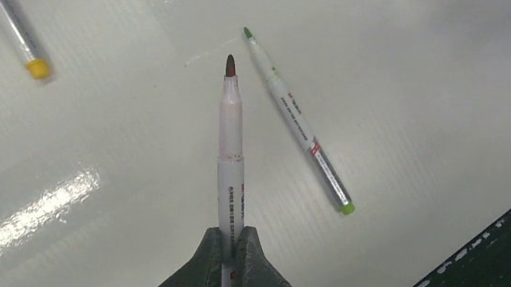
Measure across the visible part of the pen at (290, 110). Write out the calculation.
Actual size: about 13.4 cm
Edges: (244, 29), (349, 213)
Size in the image = sqrt((349 - 244)^2 + (213 - 29)^2) = 212 px
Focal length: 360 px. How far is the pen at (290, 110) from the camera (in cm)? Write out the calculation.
Depth = focal length * actual size / size in the image = 360 * 13.4 / 212 = 22.8 cm
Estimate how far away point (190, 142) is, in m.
0.217
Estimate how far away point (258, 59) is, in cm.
21.9
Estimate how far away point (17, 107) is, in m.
0.193
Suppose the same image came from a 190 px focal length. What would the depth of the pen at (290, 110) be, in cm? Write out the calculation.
Depth = focal length * actual size / size in the image = 190 * 13.4 / 212 = 12.0 cm
